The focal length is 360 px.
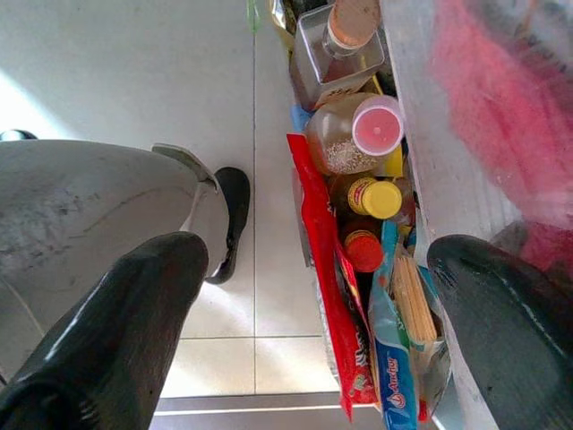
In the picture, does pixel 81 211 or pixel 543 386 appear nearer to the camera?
pixel 543 386

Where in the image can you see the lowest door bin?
(309,235)

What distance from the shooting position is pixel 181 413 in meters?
0.683

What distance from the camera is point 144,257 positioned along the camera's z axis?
76 millimetres

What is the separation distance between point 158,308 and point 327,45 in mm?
305

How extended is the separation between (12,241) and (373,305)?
288 millimetres

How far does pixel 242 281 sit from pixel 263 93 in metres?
0.336

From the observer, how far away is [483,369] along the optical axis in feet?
0.254

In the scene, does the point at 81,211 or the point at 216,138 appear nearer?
the point at 81,211

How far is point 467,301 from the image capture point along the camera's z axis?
0.082 meters

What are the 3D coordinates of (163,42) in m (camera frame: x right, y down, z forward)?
(-0.197, -0.276, 0.585)

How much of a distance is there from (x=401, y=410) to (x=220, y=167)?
455 millimetres

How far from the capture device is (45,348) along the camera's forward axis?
58 mm

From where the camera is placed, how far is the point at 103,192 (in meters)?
0.131

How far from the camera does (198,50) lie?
59.0cm

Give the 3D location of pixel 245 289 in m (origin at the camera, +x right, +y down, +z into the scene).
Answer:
(-0.071, 0.146, 0.663)

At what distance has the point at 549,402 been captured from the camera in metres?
0.060
